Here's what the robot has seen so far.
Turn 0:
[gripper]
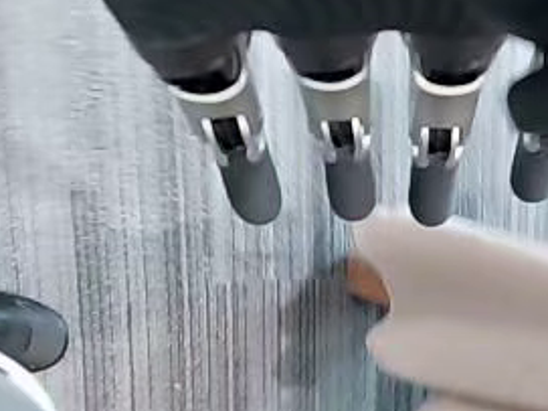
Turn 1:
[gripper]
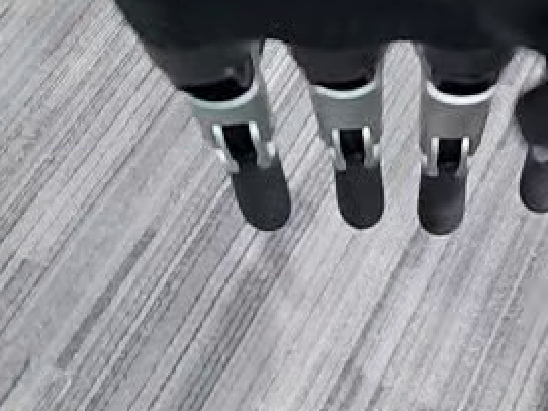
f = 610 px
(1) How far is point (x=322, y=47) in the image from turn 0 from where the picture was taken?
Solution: I'd say 121 millimeters.
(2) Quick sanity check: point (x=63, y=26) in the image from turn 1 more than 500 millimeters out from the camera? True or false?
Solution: true
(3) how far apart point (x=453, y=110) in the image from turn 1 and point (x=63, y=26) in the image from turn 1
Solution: Estimated: 535 millimeters.
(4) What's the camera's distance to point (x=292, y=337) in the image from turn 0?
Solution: Estimated at 625 millimeters.
